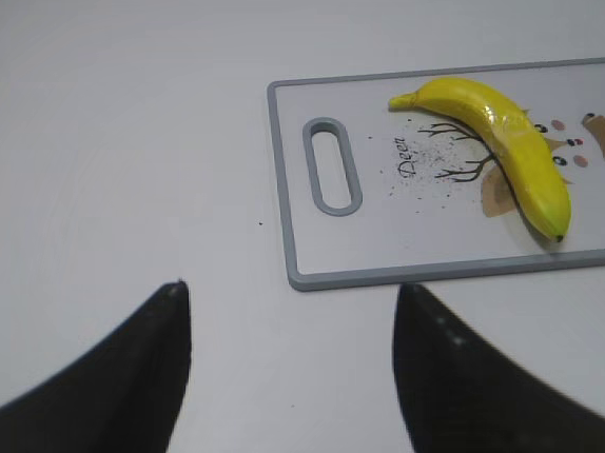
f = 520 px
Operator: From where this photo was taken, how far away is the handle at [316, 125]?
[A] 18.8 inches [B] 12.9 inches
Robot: [A] 18.8 inches
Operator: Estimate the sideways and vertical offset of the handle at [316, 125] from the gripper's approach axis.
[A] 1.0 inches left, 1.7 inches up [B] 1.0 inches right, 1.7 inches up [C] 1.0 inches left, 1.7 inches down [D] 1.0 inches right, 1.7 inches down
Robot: [D] 1.0 inches right, 1.7 inches down
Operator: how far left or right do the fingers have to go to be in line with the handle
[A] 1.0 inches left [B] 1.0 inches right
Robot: [B] 1.0 inches right
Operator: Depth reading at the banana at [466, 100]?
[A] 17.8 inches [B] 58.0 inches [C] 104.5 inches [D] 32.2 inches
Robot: [A] 17.8 inches
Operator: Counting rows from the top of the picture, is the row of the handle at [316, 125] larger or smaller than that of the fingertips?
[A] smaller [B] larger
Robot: [A] smaller
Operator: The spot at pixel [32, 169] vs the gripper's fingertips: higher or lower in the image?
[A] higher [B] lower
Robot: [A] higher
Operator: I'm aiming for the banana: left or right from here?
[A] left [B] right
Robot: [B] right
